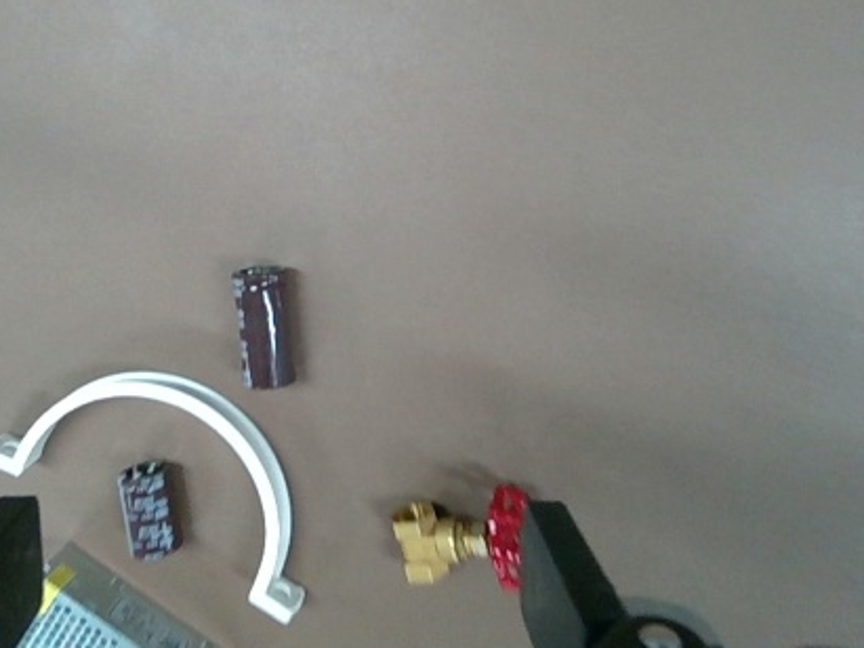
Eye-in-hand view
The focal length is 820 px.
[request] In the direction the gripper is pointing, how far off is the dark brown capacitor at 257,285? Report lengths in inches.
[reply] Close to 10.3 in.
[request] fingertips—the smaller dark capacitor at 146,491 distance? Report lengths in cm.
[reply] Approximately 30.5 cm.
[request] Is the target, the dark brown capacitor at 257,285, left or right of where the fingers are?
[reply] Left, I think.
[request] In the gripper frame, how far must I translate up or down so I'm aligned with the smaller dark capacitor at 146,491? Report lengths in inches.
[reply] You'd move 4.0 in down.
